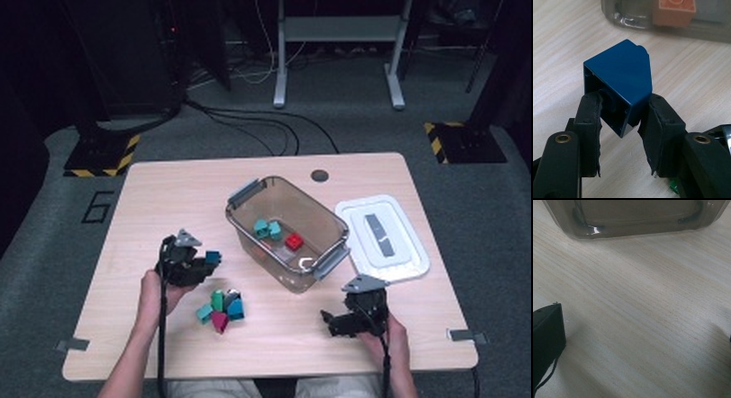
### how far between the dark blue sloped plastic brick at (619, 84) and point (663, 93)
Approximately 8.6 centimetres.

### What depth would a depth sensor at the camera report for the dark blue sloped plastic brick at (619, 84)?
Approximately 9.3 centimetres.

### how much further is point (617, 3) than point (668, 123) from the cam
Approximately 11.8 centimetres.

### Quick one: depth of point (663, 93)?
Approximately 17.2 centimetres.

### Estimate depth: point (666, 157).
Approximately 8.1 centimetres.

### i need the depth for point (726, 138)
Approximately 13.2 centimetres.

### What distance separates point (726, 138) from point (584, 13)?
Approximately 16.7 centimetres.

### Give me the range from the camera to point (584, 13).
Approximately 19.3 centimetres.

